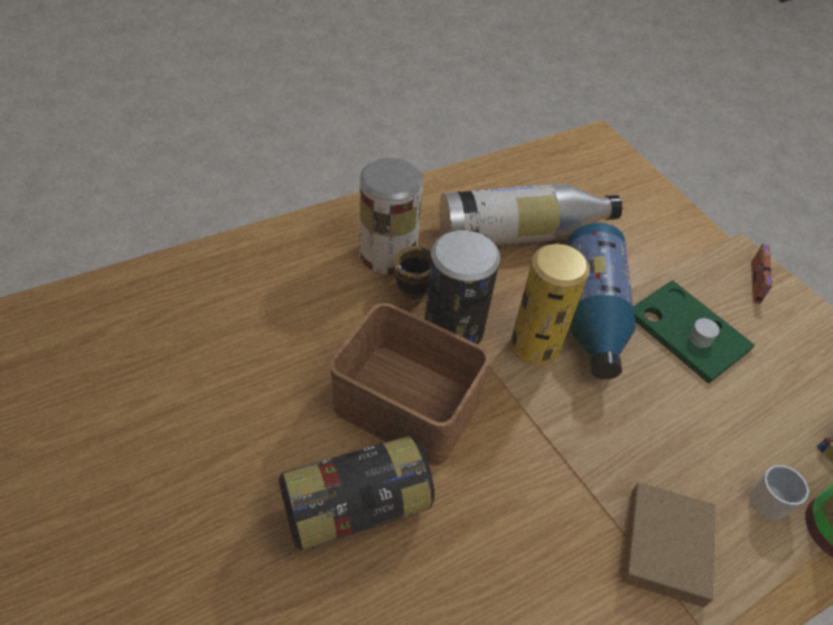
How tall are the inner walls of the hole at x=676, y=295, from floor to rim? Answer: 0.3 cm
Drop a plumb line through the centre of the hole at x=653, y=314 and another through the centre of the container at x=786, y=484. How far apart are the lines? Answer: 22.4 cm
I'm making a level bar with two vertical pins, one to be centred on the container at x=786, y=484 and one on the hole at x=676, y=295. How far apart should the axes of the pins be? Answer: 24.6 cm
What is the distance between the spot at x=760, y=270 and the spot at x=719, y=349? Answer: 13.0 cm
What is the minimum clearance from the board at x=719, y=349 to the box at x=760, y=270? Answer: 5.9 cm
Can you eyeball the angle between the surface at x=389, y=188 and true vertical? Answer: 88 deg
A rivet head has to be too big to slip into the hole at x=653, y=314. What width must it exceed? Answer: 2.0 cm
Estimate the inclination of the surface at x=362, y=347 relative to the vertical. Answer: 0 deg
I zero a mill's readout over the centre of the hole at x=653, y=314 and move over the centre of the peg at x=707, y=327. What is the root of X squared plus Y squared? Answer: 5.5 cm
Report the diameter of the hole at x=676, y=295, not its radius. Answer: 2.0 cm
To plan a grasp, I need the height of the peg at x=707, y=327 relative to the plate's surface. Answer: 1.9 cm
